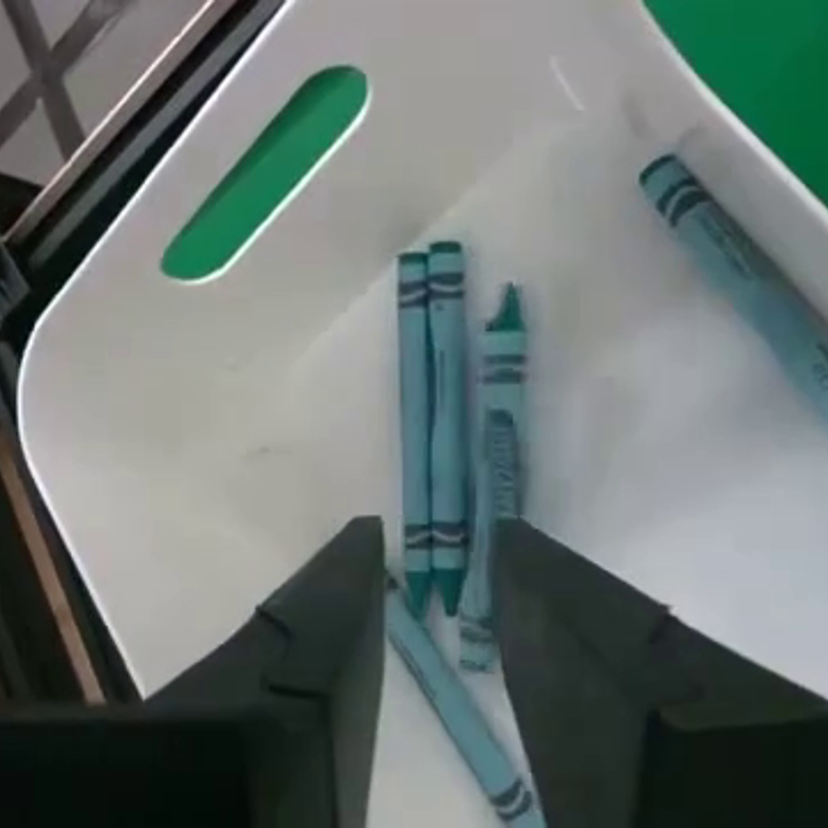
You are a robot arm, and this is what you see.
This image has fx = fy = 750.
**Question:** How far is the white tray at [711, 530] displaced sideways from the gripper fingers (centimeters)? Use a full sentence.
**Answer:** The arm's lateral step to align the jaws with the white tray at [711, 530] is 6.4 cm to the right.

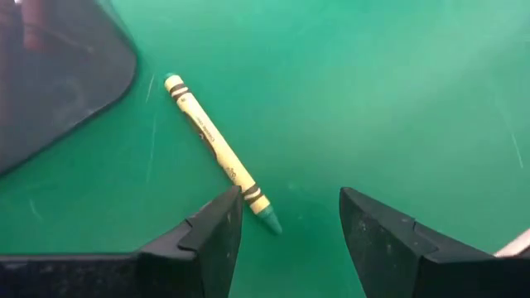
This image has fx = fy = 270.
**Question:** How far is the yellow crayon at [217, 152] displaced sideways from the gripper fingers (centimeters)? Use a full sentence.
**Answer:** The arm's lateral step to align the jaws with the yellow crayon at [217, 152] is 3.4 cm to the left.

